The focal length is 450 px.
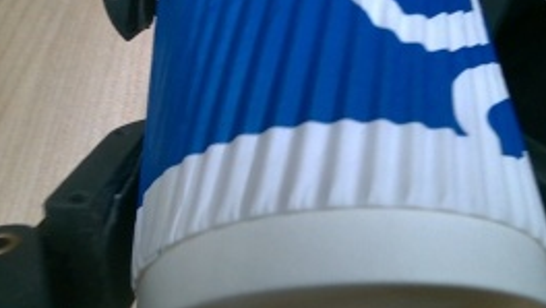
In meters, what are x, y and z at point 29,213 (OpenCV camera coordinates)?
(-0.081, 0.020, 0.149)

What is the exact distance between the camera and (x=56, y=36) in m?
0.168

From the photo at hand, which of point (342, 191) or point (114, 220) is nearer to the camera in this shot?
point (342, 191)

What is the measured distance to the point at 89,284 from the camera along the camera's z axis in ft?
0.224

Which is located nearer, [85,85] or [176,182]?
[176,182]

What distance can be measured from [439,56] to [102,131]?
13.4 cm

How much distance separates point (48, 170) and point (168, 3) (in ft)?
0.360

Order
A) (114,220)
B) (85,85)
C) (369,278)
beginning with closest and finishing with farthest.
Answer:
(369,278)
(114,220)
(85,85)

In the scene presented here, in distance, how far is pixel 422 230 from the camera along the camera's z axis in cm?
4.8

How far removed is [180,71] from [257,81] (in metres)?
0.013

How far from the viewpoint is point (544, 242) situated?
58mm

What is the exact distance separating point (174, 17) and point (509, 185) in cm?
5.1

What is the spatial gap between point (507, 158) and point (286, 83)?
3.0 centimetres

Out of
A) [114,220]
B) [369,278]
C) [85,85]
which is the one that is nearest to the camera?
[369,278]

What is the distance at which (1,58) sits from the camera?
0.531 feet

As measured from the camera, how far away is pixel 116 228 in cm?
6.9

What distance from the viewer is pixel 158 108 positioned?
6.3cm

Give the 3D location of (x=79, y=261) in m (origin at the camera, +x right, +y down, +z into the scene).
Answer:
(-0.029, 0.016, 0.067)

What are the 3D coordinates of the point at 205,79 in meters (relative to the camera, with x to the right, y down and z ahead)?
(-0.009, -0.010, 0.057)

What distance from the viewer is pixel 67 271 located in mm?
68

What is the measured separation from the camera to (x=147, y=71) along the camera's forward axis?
171 mm

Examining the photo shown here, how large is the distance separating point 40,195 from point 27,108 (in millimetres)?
33
